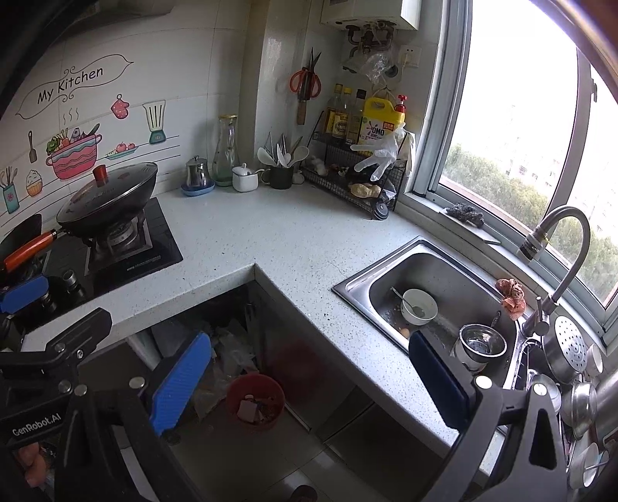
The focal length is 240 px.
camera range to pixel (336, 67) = 67.6 centimetres.
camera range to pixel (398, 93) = 59.1 centimetres.
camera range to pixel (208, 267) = 47.0 centimetres.
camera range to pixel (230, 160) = 75.6 centimetres.
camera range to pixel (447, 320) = 64.8 centimetres.
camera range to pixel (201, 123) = 69.1 centimetres.
